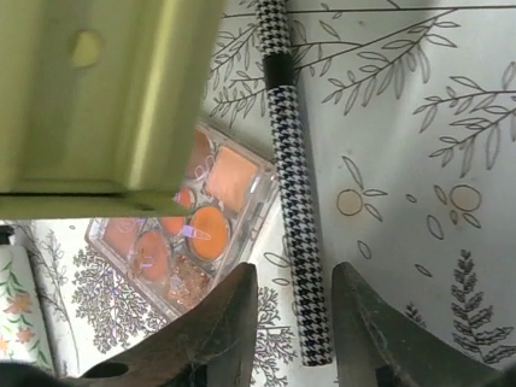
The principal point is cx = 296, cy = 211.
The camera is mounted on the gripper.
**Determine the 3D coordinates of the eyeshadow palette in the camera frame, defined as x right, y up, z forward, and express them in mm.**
(-45, -15, 188)

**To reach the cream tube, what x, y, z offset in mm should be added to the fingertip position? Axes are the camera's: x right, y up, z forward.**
(-131, -14, 83)

